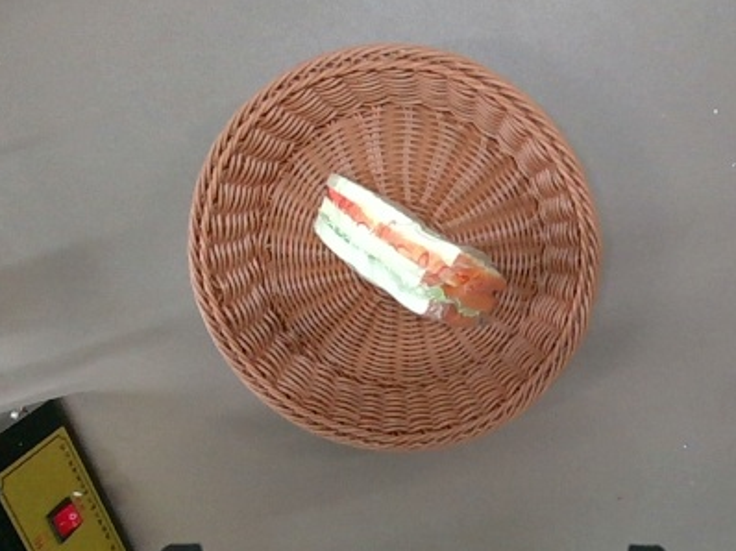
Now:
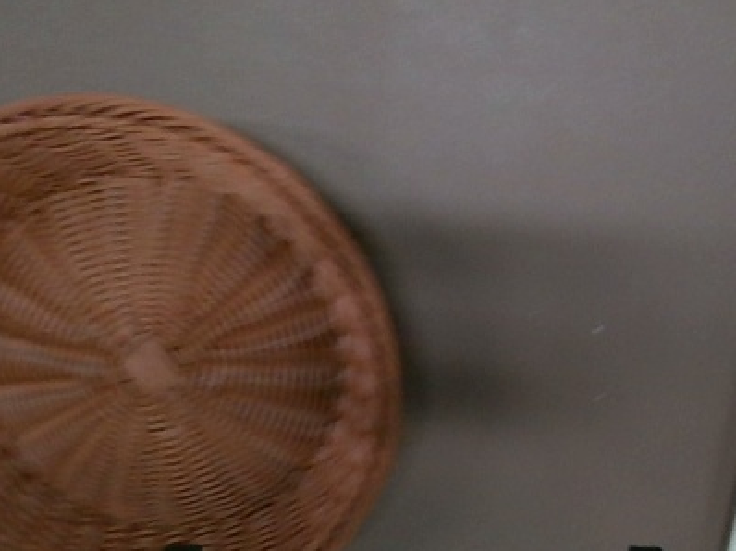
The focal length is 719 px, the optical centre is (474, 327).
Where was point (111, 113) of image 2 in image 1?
[335, 63]
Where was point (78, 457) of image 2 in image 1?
[367, 344]
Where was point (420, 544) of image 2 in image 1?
[634, 331]
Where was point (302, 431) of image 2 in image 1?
[521, 268]
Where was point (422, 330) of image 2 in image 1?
[584, 159]
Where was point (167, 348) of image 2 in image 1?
hidden
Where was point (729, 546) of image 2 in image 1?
out of view
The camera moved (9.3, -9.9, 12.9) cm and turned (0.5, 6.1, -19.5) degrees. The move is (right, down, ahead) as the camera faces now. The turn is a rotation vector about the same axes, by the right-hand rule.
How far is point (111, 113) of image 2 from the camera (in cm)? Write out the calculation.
Match in image 1: (335, 63)
Lens distortion: small
Without the rotation = (335, 63) rotated by (-0.5, -6.1, 19.5) degrees = (354, 20)
Parallax in x = 354 − 111 = 243 px
Pixels from centre = 354 − 474 = -120 px
Depth = (focal length × move right − pixels from centre × move ahead) / parallax = (719 × 9.3 − (-120) × 12.9) / 243 = (6686.7 − (-1548)) / 243 = 8234.7 / 243 = 33.9 cm
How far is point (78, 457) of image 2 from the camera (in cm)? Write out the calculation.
Match in image 1: (367, 344)
Lens distortion: small
Without the rotation = (367, 344) rotated by (-0.5, -6.1, 19.5) degrees = (288, 300)
Parallax in x = 288 − 78 = 210 px
Pixels from centre = 288 − 474 = -186 px
Depth = (focal length × move right − pixels from centre × move ahead) / parallax = (719 × 9.3 − (-186) × 12.9) / 210 = (6686.7 − (-2399.4)) / 210 = 9086.1 / 210 = 43.3 cm
